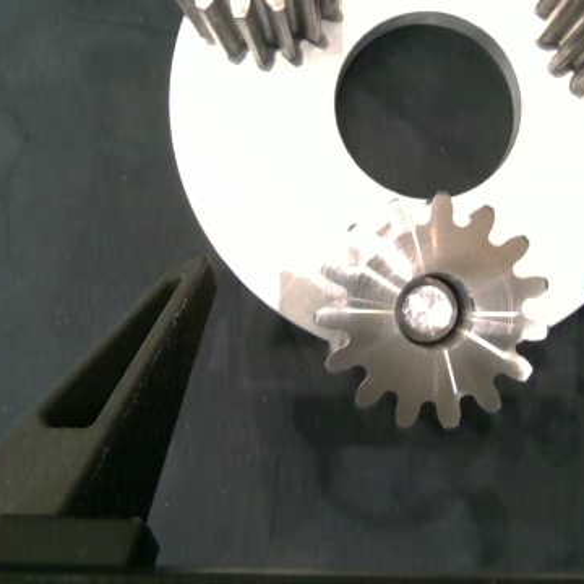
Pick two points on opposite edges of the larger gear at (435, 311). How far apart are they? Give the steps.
Actual size ≈ 4.3 cm
Edge pixels: (317, 311), (528, 311)
Size in pixels = 528 - 317 = 211 px
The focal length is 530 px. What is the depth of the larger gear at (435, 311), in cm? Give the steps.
Distance from the camera = focal length × actual size / size in pixels = 530 × 4.3 / 211 = 10.8 cm
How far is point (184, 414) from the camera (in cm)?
14.8
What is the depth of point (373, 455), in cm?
15.1
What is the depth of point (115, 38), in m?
0.14
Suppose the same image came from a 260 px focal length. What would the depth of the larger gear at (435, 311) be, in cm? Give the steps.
Distance from the camera = focal length × actual size / size in pixels = 260 × 4.3 / 211 = 5.3 cm
